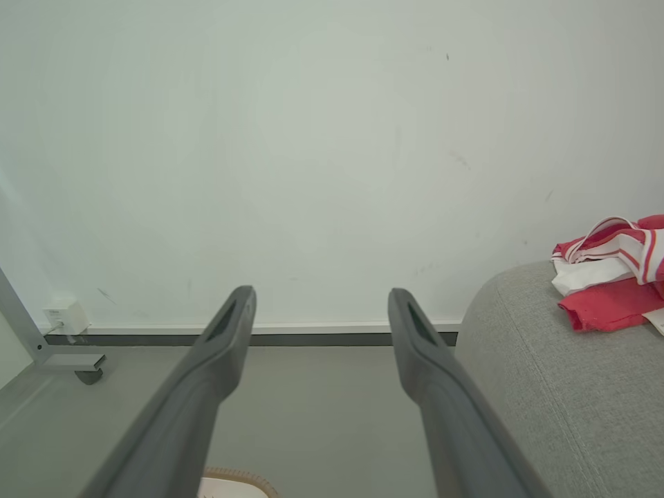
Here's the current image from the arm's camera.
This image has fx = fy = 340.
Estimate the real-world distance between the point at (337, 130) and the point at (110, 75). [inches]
They're about 17.5 inches apart.
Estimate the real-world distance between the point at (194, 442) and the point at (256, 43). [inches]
They're about 26.0 inches apart.
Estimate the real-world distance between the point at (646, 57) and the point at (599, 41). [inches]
They're about 3.0 inches apart.
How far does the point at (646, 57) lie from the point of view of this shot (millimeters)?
The depth is 511 millimeters.
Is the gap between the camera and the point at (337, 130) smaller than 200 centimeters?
Yes.
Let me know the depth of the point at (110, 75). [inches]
The depth is 25.5 inches.
